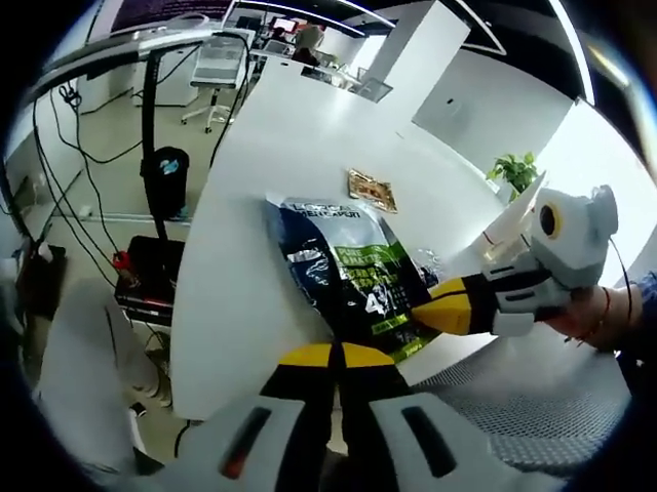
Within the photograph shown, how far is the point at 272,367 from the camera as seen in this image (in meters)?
0.103

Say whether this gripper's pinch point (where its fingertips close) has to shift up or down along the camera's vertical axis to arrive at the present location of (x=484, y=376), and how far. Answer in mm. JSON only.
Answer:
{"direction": "down", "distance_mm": 85}

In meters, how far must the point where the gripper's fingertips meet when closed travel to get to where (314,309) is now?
0.017

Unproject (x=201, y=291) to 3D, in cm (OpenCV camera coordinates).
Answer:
(-7.9, 2.8, 11.2)

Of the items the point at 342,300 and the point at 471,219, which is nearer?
the point at 342,300

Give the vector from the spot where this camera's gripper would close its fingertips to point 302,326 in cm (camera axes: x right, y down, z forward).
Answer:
(-1.6, -0.1, 0.2)

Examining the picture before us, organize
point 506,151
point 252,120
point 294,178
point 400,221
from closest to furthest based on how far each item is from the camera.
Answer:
point 294,178, point 400,221, point 252,120, point 506,151

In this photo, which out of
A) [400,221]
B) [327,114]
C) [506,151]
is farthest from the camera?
[506,151]

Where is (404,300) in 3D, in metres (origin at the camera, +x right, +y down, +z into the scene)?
(0.057, 0.043, 0.159)

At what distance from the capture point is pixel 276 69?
163.1cm

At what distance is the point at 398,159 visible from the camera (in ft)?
1.343

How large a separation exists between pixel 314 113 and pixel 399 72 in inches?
109.81

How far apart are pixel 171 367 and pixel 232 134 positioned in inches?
10.21

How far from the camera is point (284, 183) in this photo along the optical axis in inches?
8.09

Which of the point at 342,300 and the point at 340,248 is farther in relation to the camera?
the point at 340,248

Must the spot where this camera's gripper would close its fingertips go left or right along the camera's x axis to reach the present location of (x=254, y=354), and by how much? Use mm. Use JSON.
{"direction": "left", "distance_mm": 41}

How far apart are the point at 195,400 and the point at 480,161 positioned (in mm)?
3325

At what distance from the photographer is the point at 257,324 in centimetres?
11.6

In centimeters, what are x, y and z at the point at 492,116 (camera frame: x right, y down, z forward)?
(226.0, -183.4, 200.7)

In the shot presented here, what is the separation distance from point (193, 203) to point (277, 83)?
0.830 metres

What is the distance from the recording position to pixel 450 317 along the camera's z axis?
0.430ft

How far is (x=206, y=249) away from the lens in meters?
0.130

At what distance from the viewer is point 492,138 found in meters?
2.089

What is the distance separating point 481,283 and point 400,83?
3.158 meters

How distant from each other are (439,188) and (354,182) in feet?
0.854

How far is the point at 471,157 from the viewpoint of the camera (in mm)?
2439

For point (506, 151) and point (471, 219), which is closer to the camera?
point (471, 219)
